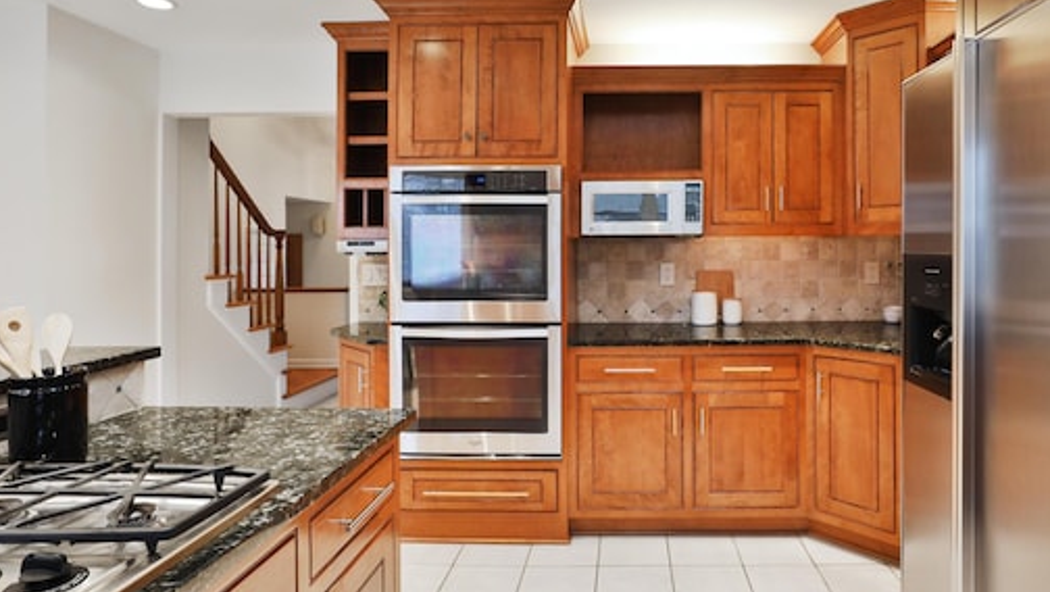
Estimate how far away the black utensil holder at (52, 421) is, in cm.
122.0
